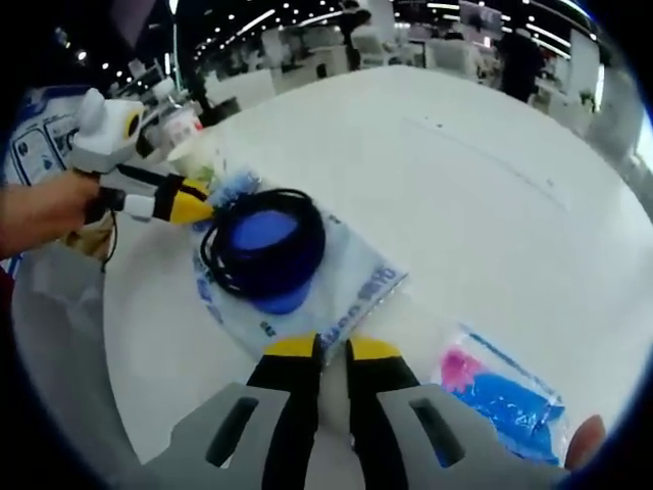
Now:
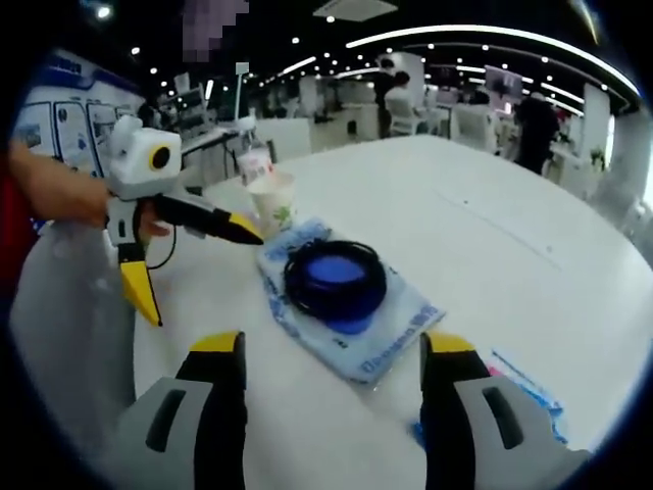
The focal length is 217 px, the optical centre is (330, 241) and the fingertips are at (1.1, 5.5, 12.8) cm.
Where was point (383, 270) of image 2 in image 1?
[320, 220]
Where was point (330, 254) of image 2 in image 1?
[258, 210]
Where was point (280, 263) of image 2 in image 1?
[203, 234]
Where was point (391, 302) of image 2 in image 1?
[333, 264]
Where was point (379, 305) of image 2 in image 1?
[316, 270]
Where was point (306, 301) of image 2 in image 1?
[229, 277]
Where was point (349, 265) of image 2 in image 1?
[278, 221]
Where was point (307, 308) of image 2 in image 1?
[230, 287]
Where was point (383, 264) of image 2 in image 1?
[320, 212]
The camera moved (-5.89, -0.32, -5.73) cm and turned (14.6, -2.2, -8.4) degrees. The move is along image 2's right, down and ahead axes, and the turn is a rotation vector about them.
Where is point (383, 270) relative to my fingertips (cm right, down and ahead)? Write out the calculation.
Same point in image 1: (320, 220)
Lens distortion: small
Corrected for the turn = (320, 220) rotated by (-14.6, 2.2, 8.4) degrees = (327, 275)
Disparity in x = 327 - 383 = -56 px
Pixels from centre = 327 - 330 = -3 px
Depth = (focal length · move right - pixels from centre · move ahead) / disparity = (217 · (-5.89) - (-3) · (-5.73)) / (-56) = (-1278.13 - 17.19) / (-56) = -1295.32 / (-56) = 23.1 cm
Right of the camera = (x - centre x) · depth / focal length = (383 - 330) · 23.1 / 217 = 5.6 cm
Down from the camera = (y - centre y) · depth / focal length = (270 - 241) · 23.1 / 217 = 3.1 cm
From the fingertips = (right, down, depth) - fingertips = (5.6, 3.1, 23.1) - (1.1, 5.5, 12.8) = (4.5, -2.4, 10.3) cm
If I closed now, would that point be between the fingertips? no
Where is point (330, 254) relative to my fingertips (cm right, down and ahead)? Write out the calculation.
Same point in image 1: (258, 210)
Lens distortion: small
Corrected for the turn = (258, 210) rotated by (-14.6, 2.2, 8.4) degrees = (269, 256)
Disparity in x = 269 - 330 = -61 px
Pixels from centre = 269 - 330 = -61 px
Depth = (focal length · move right - pixels from centre · move ahead) / disparity = (217 · (-5.89) - (-61) · (-5.73)) / (-61) = (-1278.13 - 349.53) / (-61) = -1627.66 / (-61) = 26.7 cm
Right of the camera = (x - centre x) · depth / focal length = (330 - 330) · 26.7 / 217 = 0.0 cm
Down from the camera = (y - centre y) · depth / focal length = (254 - 241) · 26.7 / 217 = 1.6 cm
From the fingertips = (right, down, depth) - fingertips = (0.0, 1.6, 26.7) - (1.1, 5.5, 12.8) = (-1.1, -3.9, 13.9) cm
If I closed now, would that point be between the fingertips? no
